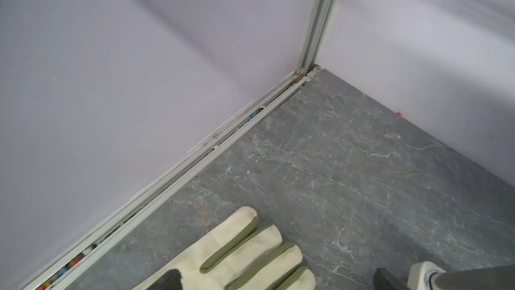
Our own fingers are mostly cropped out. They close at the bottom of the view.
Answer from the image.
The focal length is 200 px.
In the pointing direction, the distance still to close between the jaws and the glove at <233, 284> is 0.074 meters.
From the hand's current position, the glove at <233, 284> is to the left.
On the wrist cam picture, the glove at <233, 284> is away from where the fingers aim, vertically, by 0.110 meters down.
